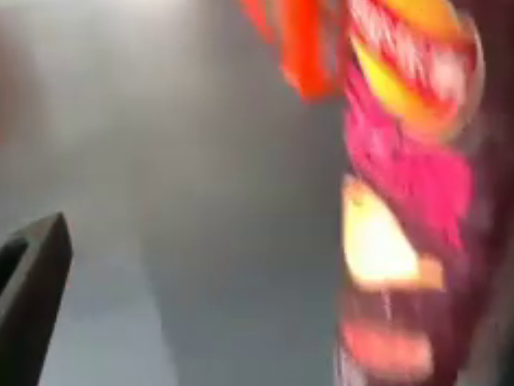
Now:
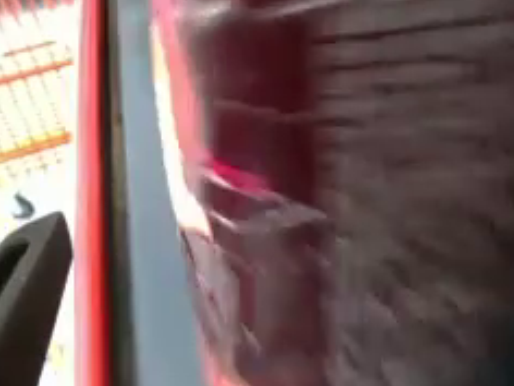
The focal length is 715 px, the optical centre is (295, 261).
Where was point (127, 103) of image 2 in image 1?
out of view
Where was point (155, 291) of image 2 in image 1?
out of view
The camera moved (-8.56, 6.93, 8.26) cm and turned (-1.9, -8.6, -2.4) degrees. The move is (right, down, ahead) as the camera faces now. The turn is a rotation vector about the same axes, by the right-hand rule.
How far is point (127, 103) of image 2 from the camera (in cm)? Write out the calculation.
Match in image 1: out of view, so can't triangulate
Depth: about 27.7 cm
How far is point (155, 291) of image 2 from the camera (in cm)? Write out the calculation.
Match in image 1: out of view, so can't triangulate
Depth: about 21.8 cm
